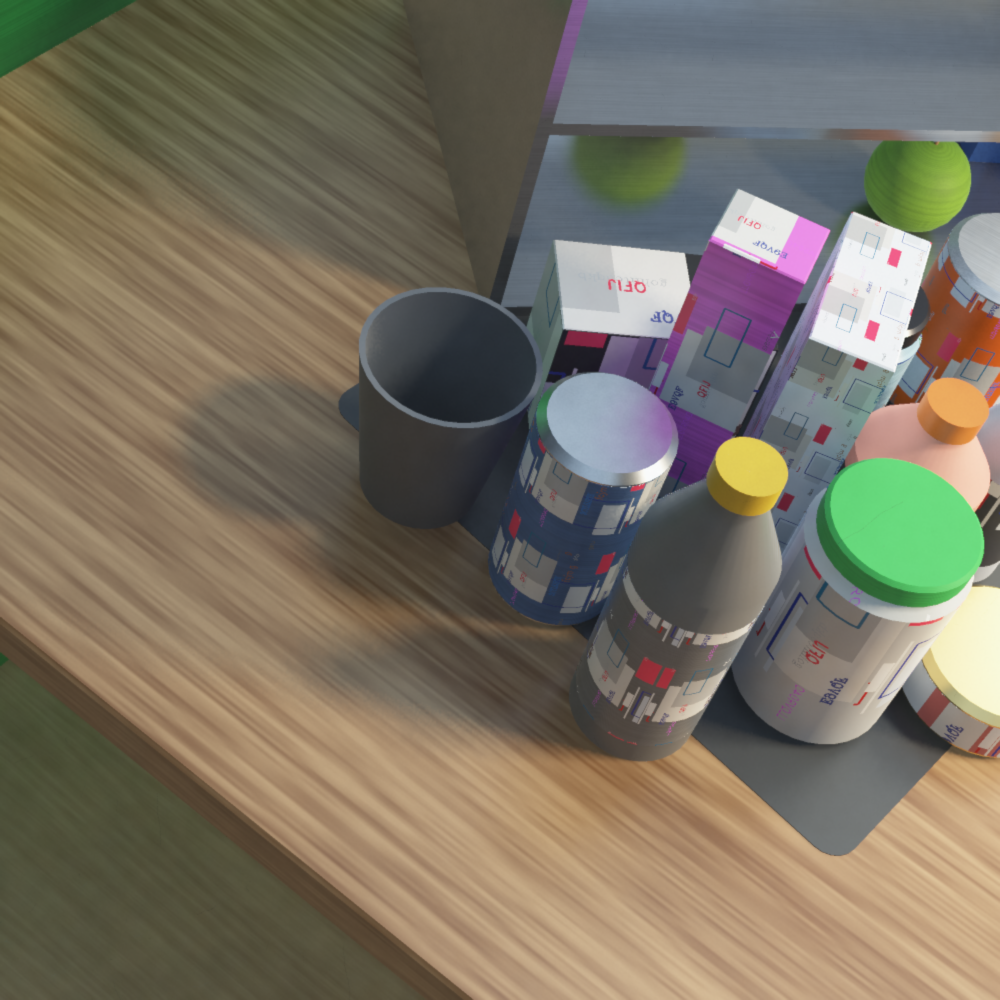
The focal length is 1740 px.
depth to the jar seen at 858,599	76 cm
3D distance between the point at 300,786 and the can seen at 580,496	18 cm
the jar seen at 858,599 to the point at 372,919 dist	25 cm
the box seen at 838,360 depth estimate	76 cm
